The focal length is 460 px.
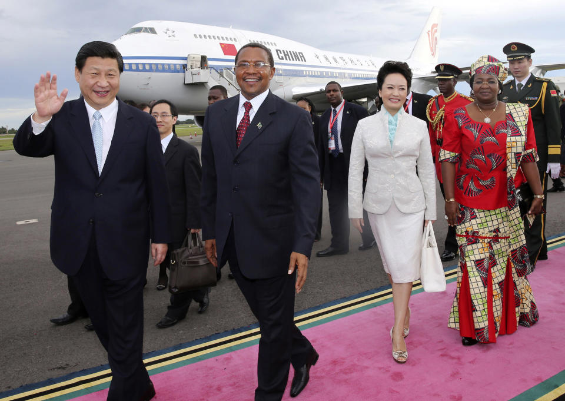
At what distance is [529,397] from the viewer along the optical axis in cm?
267

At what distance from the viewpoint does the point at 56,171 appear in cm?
248

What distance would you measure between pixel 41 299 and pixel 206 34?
15580 mm

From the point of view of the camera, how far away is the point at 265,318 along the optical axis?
2.52 m

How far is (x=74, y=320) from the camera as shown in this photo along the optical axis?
160 inches

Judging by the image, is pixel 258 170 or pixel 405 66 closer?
pixel 258 170

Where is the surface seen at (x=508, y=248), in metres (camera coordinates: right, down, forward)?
(1.67, 0.35, 3.39)

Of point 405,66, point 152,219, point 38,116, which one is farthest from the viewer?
point 405,66

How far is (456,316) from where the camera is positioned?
3.42 meters

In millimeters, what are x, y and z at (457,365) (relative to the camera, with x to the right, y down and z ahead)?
(1167, 1102, 3070)

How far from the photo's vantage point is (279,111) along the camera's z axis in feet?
8.18

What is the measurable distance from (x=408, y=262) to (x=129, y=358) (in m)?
1.86

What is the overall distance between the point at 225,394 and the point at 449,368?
147cm

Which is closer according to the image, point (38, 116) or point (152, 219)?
point (38, 116)

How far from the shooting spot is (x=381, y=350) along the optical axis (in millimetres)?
3311

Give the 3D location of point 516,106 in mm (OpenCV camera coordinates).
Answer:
(1676, -675, 3291)

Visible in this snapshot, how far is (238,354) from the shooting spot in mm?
3334

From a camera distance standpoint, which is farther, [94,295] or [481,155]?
[481,155]

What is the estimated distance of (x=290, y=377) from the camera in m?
3.01

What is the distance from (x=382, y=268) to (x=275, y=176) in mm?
3084

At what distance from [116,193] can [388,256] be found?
1828 mm

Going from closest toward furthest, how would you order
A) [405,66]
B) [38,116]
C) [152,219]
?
[38,116]
[152,219]
[405,66]

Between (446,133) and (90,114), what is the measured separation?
7.89ft
